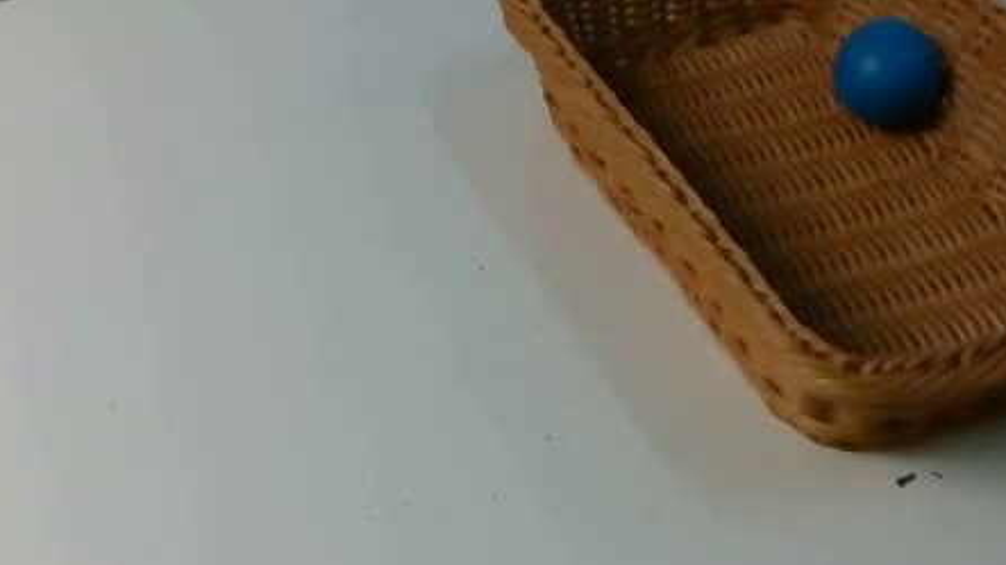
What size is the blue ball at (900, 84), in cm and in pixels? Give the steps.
Physical span: about 4.9 cm
Edge pixels: (851, 34), (932, 116)
Span in the image = sqrt((932 - 851)^2 + (116 - 34)^2) = 115 px
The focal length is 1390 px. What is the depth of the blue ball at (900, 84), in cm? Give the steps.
Depth = focal length * physical span / span in the image = 1390 * 4.9 / 115 = 59.2 cm
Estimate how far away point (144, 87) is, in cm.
66.5
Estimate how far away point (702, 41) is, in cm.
65.5
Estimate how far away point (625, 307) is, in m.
0.558
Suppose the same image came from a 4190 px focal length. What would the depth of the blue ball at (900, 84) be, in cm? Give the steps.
Depth = focal length * physical span / span in the image = 4190 * 4.9 / 115 = 178.5 cm
